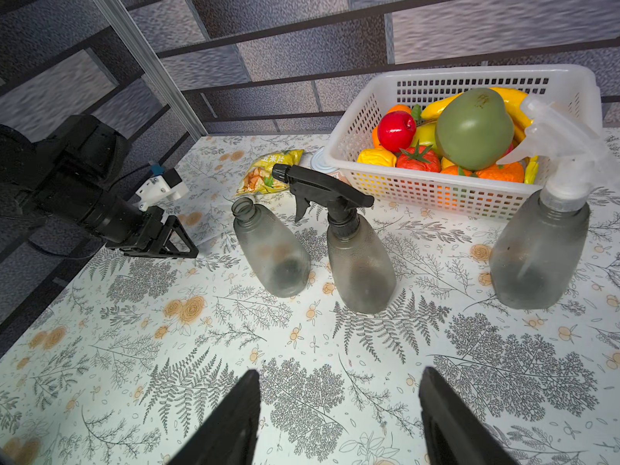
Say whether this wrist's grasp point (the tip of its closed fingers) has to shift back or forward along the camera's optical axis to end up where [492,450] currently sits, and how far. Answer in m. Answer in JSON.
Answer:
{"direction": "back", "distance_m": 0.038}

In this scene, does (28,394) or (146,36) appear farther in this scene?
(146,36)

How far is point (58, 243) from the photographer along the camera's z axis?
0.64m

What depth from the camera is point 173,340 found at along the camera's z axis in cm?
43.6

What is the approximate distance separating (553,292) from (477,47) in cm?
41.6

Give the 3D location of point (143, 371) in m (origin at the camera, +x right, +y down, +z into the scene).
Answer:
(-0.249, 0.196, 0.422)

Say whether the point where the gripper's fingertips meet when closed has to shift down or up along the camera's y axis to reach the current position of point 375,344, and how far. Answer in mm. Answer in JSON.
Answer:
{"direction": "down", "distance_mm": 83}

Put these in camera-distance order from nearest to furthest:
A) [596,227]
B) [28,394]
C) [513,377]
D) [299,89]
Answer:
[513,377] → [596,227] → [28,394] → [299,89]

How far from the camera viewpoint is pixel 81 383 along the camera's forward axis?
1.467ft

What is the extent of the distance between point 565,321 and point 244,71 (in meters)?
0.77

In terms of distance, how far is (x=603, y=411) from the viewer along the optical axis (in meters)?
0.22

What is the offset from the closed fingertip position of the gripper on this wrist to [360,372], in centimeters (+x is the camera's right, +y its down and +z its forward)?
(5.3, 10.9, 22.0)

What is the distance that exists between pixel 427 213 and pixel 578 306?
0.21 m

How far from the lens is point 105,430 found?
0.39 m

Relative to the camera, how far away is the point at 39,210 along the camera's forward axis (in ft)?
1.20

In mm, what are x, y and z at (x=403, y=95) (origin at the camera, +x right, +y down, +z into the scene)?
(194, -260, 515)

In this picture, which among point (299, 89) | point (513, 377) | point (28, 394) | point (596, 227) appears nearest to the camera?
point (513, 377)

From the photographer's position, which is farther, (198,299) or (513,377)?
(198,299)

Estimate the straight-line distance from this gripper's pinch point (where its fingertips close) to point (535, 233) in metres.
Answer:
0.24

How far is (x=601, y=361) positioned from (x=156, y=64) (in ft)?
3.39

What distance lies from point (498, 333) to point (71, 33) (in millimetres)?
954

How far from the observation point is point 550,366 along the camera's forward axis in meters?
0.25

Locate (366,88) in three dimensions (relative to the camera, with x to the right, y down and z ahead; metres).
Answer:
(0.113, -0.264, 0.503)

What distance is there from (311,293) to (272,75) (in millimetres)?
514

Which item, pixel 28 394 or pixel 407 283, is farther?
pixel 28 394

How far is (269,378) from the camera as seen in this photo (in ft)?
1.15

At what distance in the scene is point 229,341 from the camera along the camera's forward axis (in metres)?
0.40
